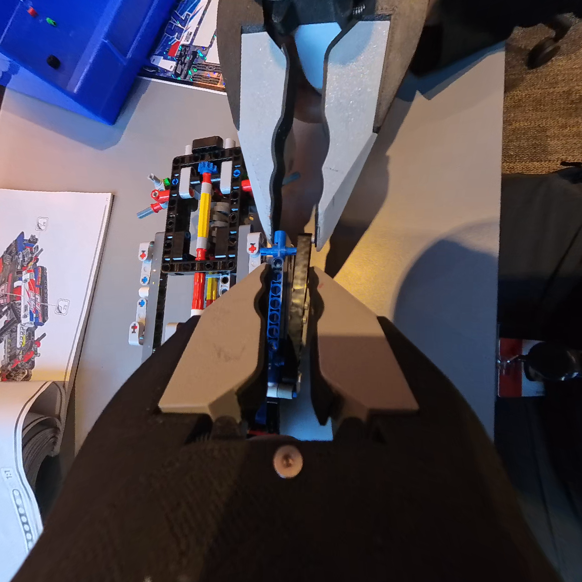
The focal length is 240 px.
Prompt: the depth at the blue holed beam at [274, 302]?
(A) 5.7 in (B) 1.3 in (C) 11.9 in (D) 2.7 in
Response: A

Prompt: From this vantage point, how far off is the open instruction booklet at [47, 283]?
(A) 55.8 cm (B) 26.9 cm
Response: B

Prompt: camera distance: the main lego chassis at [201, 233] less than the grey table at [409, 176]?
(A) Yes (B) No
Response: A

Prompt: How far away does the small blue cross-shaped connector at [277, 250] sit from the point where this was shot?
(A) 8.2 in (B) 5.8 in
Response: B

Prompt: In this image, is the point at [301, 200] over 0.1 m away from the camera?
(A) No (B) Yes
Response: B

